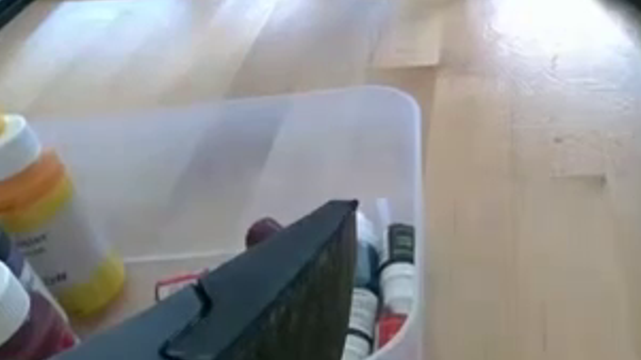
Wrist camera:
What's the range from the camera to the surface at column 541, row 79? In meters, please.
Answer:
About 0.41 m from the camera.
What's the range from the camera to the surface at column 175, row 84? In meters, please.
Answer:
About 0.50 m from the camera.
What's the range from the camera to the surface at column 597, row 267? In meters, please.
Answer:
About 0.30 m from the camera.
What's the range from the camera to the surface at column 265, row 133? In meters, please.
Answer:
About 0.43 m from the camera.
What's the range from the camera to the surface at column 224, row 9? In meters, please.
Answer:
About 0.57 m from the camera.
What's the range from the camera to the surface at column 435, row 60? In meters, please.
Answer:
About 0.46 m from the camera.
